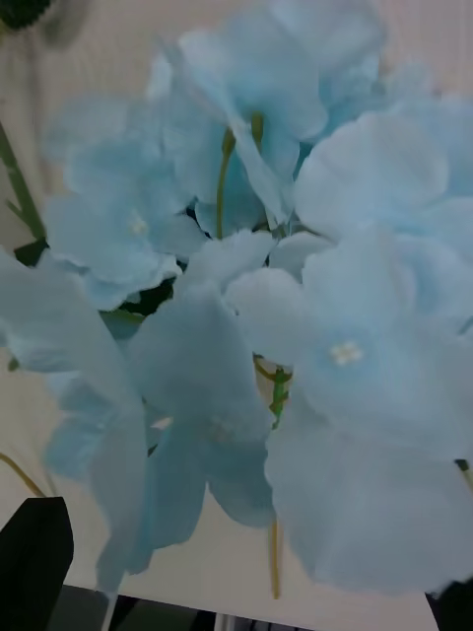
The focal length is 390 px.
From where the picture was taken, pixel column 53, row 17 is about 0.158 meters away.
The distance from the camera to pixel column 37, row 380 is 0.238 meters.
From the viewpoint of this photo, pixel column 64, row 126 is 0.174 meters away.
